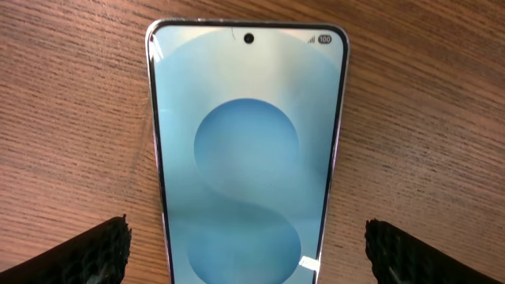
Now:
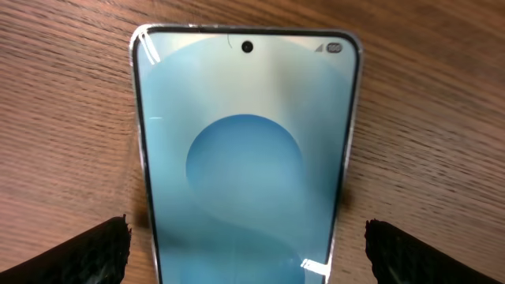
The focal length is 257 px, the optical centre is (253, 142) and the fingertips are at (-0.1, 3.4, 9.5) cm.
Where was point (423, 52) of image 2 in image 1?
[404, 44]
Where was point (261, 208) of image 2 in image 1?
[261, 184]
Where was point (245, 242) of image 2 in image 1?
[247, 216]
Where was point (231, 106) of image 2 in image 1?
[235, 91]
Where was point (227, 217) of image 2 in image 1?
[230, 192]
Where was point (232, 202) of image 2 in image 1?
[235, 178]
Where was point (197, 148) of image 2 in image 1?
[204, 129]
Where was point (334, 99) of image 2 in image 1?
[325, 86]
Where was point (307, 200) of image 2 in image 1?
[302, 177]
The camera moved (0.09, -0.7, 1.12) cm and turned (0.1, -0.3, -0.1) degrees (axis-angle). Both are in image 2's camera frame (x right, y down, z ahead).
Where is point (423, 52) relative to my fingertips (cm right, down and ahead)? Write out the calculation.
Same point in image 1: (404, 44)
Lens distortion: small
Corrected for the turn = (404, 44) rotated by (-0.1, 0.3, 0.1) degrees = (406, 44)
Disparity in x = 406 − 423 = -17 px
Pixels from centre = 406 − 253 = 153 px
Depth = (focal length × move right − pixels from centre × move ahead) ÷ disparity = (257 × 0.09 − 153 × 1.12) ÷ (-17) = (23.13 − 171.36) ÷ (-17) = -148.23 ÷ (-17) = 8.7 cm
Right of the camera = (x − centre x) × depth ÷ focal length = (423 − 253) × 8.7 ÷ 257 = 5.8 cm
Down from the camera = (y − centre y) × depth ÷ focal length = (52 − 142) × 8.7 ÷ 257 = -3.0 cm
From the fingertips = (right, down, depth) − fingertips = (5.8, -3.0, 8.7) − (-0.1, 3.4, 9.5) = (5.9, -6.4, -0.8) cm
Between the fingers? no
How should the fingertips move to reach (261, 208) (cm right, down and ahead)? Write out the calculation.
Same point in image 1: (261, 184)
Lens distortion: small
Corrected for the turn = (261, 184) rotated by (-0.1, 0.3, 0.1) degrees = (262, 184)
Disparity in y = 184 − 208 = -24 px
Pixels from centre = 184 − 142 = 42 px
Depth = (focal length × move down − pixels from centre × move ahead) ÷ disparity = (257 × (-0.7) − 42 × 1.12) ÷ (-24) = (-179.9 − 47.04) ÷ (-24) = -226.94 ÷ (-24) = 9.5 cm
Right of the camera = (x − centre x) × depth ÷ focal length = (261 − 253) × 9.5 ÷ 257 = 0.3 cm
Down from the camera = (y − centre y) × depth ÷ focal length = (208 − 142) × 9.5 ÷ 257 = 2.4 cm
From the fingertips = (right, down, depth) − fingertips = (0.3, 2.4, 9.5) − (-0.1, 3.4, 9.5) = (0.4, -1.0, 0.0) cm
Between the fingers? yes
